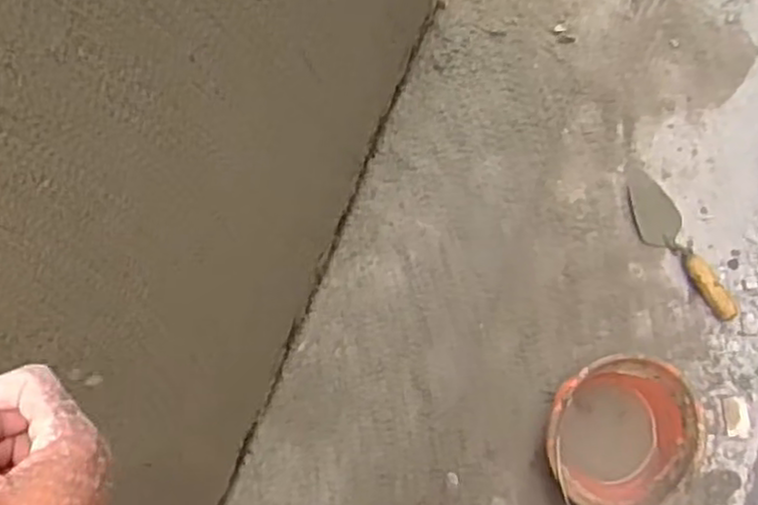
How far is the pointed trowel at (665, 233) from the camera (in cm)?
135.7
